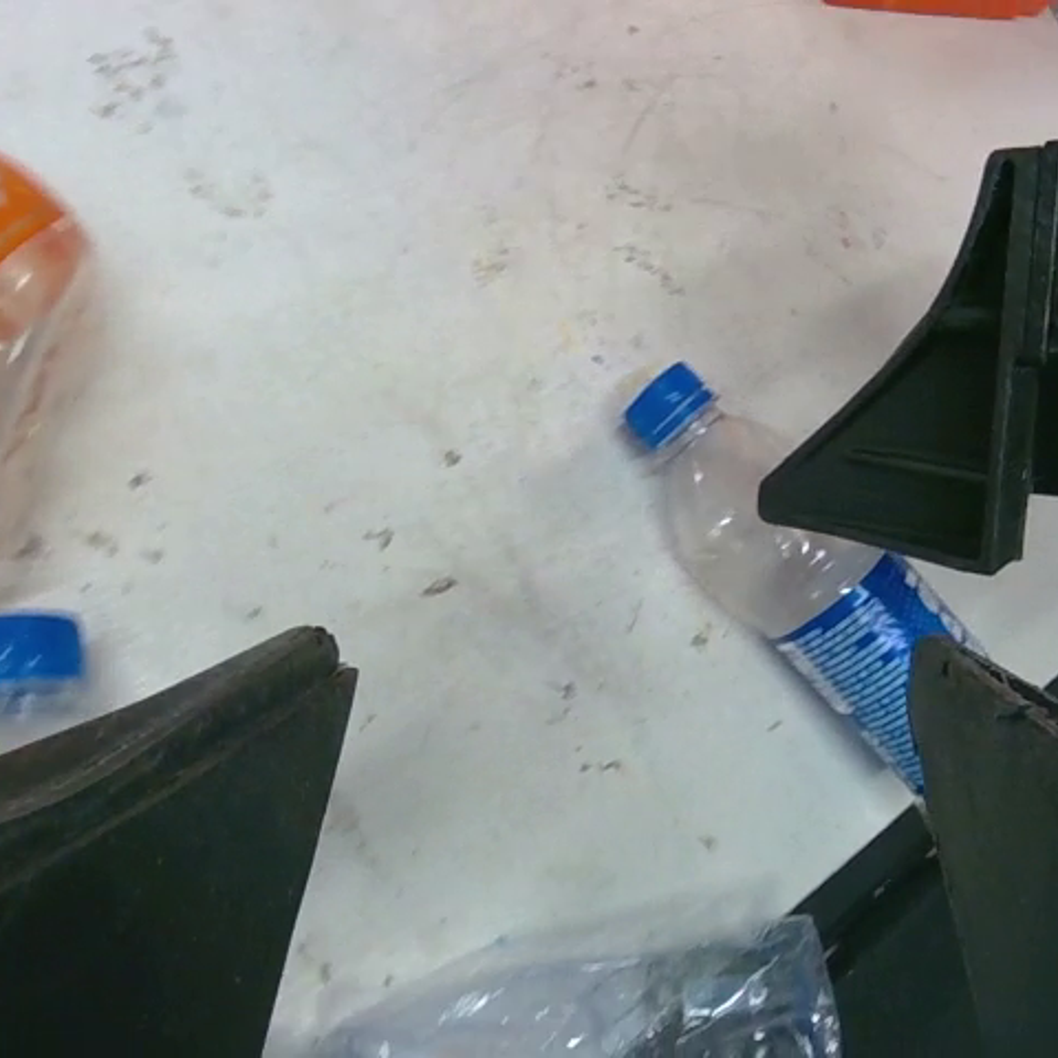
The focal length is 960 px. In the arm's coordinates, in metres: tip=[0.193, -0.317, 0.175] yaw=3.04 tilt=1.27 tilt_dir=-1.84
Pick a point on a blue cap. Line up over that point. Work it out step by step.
Blue cap: pixel (1, 649)
Where the gripper would land: (383, 755)
Error right in the image ≈ -0.097 m
Error up in the image ≈ 0.014 m
Image right, in the arm's axes = (cos(yaw), sin(yaw)) = (cos(3.04), sin(3.04)) = (-0.995, 0.101)
Image up, in the arm's axes = (-sin(yaw), cos(yaw)) = (-0.101, -0.995)
Move = error right × image right + error up × image up = -0.097 × (-0.995, 0.101) + 0.014 × (-0.101, -0.995) = (0.095, -0.024) m
Goal = tip + move = (0.193, -0.317) + (0.095, -0.024) = (0.288, -0.341) m
Length of the move = √(0.095² + (-0.024)²) = 0.098 m
Lined up already (within 0.02 m)? 0.098 ≥ 0.02, so no
